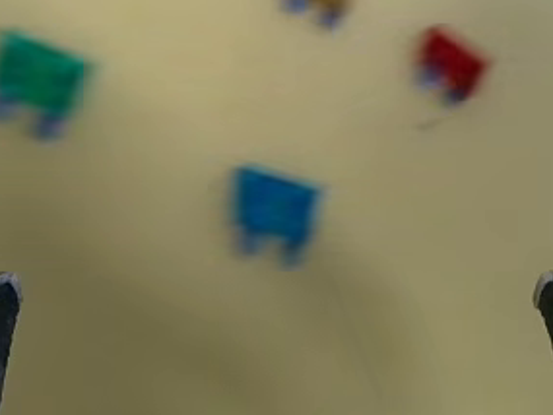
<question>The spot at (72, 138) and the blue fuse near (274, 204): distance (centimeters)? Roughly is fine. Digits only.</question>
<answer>4</answer>
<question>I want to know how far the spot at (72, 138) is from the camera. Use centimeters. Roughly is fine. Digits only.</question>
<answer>15</answer>
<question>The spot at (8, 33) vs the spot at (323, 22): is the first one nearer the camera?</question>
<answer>Yes</answer>
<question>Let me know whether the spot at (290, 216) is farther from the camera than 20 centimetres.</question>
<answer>No</answer>
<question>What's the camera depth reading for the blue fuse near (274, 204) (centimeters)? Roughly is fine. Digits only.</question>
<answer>16</answer>
